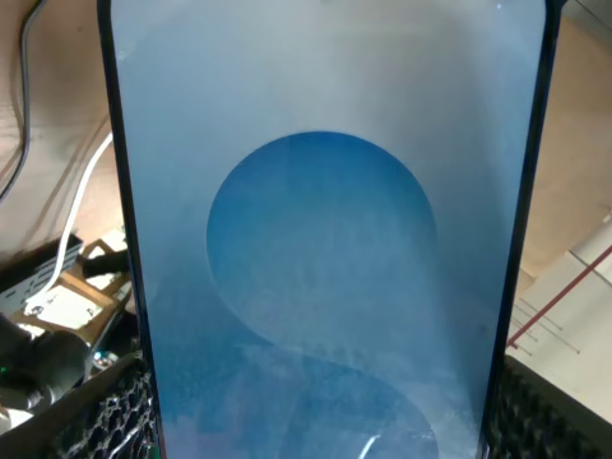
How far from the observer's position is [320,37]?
0.068m

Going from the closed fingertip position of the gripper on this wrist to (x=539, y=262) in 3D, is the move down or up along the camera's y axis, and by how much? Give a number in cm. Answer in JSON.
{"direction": "down", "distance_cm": 3.6}

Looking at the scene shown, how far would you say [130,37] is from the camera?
7.0 centimetres

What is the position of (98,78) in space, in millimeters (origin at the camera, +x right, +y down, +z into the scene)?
(-222, -162, 451)

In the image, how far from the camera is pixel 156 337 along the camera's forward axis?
8.7cm

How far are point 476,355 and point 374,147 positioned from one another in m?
0.048

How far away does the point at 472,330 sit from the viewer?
0.271 ft

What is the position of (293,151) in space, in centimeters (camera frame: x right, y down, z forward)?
(-0.2, -1.4, 7.4)

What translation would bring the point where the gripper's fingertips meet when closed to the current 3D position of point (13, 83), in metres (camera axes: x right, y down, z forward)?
(-0.245, -0.155, 0.256)

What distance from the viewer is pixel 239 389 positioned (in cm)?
9.0

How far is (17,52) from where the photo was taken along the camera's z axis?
13.16 inches

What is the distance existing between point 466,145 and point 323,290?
0.038 m

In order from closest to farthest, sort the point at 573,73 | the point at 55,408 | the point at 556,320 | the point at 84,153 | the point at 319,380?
the point at 55,408
the point at 319,380
the point at 84,153
the point at 573,73
the point at 556,320

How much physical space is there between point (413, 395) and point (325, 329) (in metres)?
0.025

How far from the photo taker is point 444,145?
7.3 centimetres

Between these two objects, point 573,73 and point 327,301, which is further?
point 573,73

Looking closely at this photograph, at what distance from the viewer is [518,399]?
76 millimetres

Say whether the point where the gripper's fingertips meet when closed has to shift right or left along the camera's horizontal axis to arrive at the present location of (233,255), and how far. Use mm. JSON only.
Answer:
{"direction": "left", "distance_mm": 17}

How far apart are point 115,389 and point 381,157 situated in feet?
0.213

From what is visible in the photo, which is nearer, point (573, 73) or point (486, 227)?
point (486, 227)

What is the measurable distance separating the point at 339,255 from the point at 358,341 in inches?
0.76

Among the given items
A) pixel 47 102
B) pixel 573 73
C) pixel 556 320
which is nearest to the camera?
pixel 47 102

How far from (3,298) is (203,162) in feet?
1.909

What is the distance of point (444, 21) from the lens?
66mm

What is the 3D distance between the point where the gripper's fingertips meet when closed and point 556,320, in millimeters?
3564

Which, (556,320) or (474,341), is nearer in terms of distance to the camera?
(474,341)

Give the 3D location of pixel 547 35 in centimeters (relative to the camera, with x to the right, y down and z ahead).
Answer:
(4.0, -3.2, 6.7)
